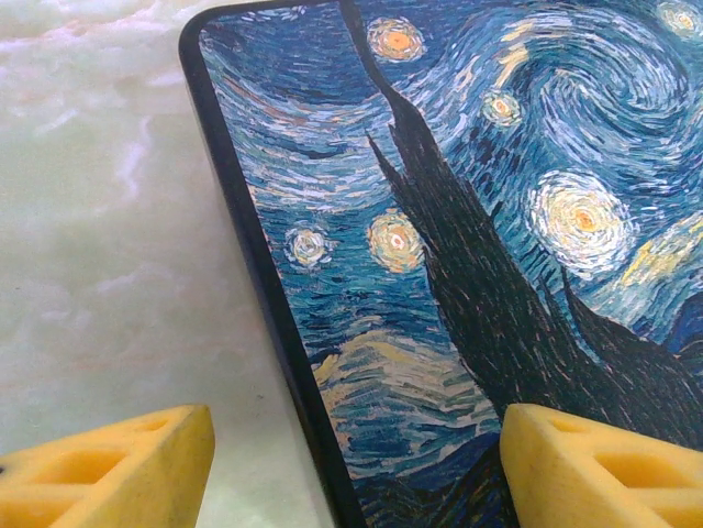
**Question:** The pale counter @ column 99, row 220 — depth? Roughly is fine. Write numbers in words.
**Answer:** one hundred seventy-four millimetres

**Question:** Based on this photo, what's the distance between the pale counter @ column 99, row 220 and the painted box @ column 461, row 220? Roughly is fine. Write numbers in words.
**Answer:** one hundred forty-seven millimetres

**Question:** In the actual world, the spot at column 202, row 143 is how far from the spot at column 216, row 298? Roughly is fine. Write numbers in words.
**Answer:** seventy-three millimetres

